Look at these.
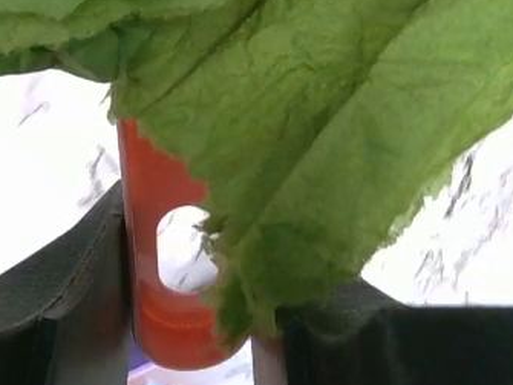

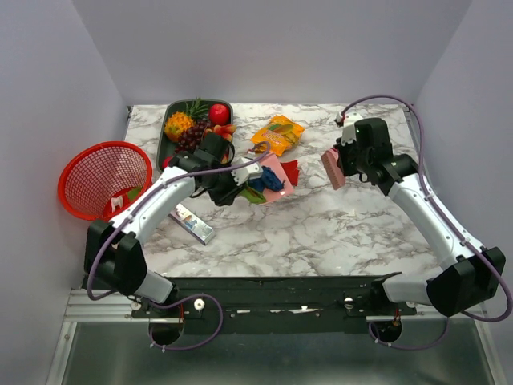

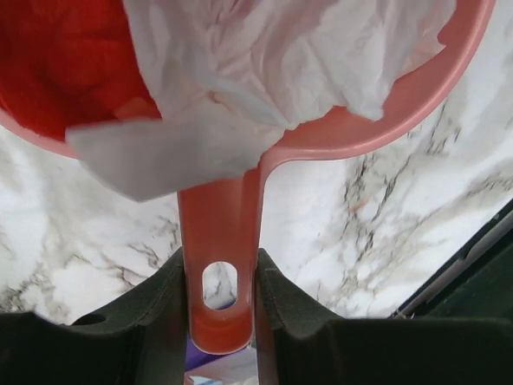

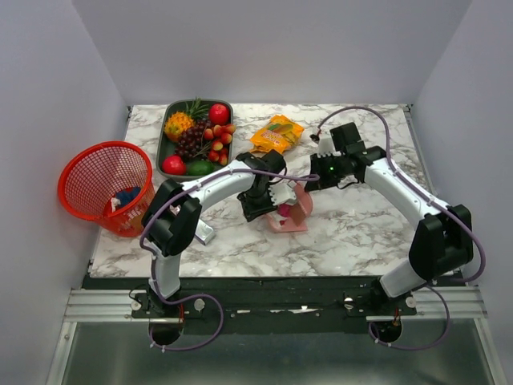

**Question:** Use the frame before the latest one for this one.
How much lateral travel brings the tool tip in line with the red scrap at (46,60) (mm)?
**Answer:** left 48

